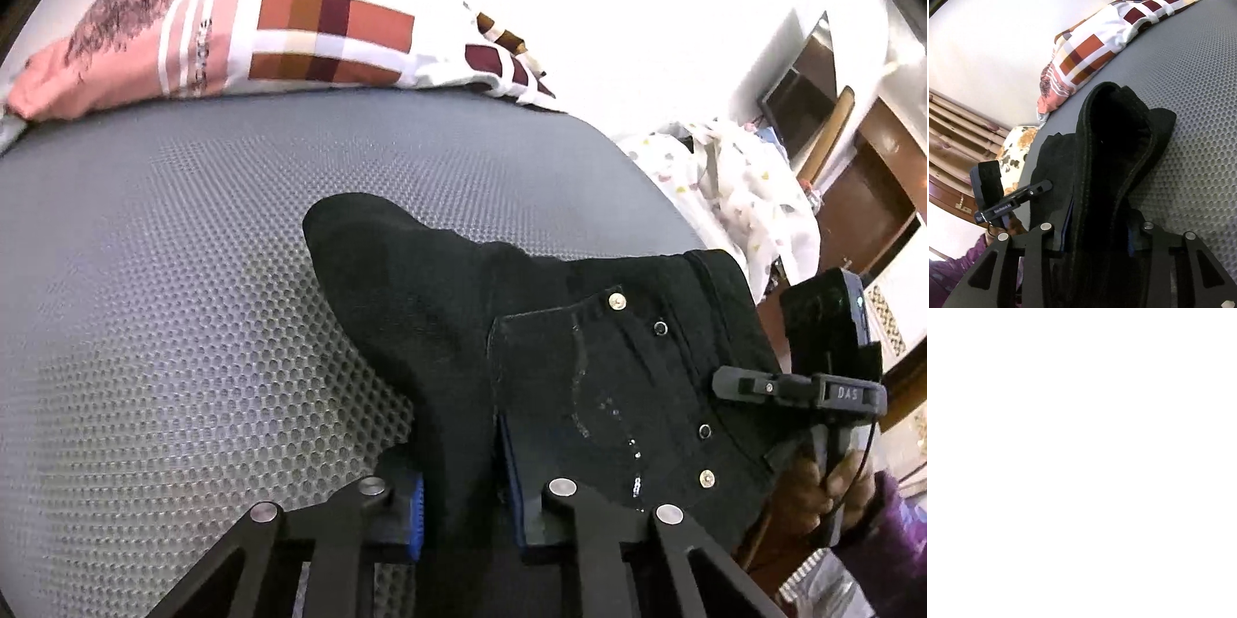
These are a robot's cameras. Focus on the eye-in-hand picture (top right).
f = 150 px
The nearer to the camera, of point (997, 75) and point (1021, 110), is point (997, 75).
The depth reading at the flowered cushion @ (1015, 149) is 95 cm.
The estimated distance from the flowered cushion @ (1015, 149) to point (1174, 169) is 101 cm.
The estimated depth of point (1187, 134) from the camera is 11 cm.
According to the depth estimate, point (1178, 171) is 11 cm from the camera.
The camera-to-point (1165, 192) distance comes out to 11 cm.
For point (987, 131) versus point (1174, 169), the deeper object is point (987, 131).
